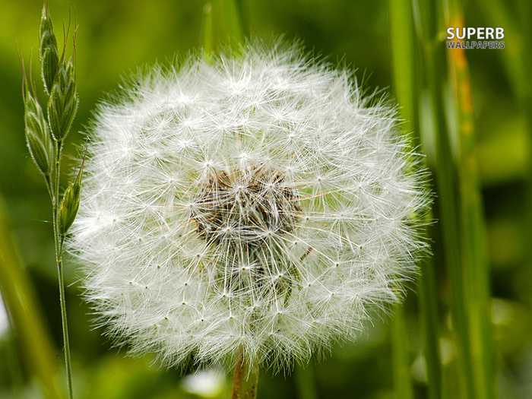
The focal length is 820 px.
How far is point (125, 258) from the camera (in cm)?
11.1
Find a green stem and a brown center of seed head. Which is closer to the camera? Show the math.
Green stem: at (60, 264), depth ≈ 8.8 cm
Brown center of seed head: at (245, 207), depth ≈ 10.9 cm
Comparison: 8.8 < 10.9
Closer to the camera: green stem
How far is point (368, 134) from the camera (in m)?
0.117
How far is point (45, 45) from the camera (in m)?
0.091
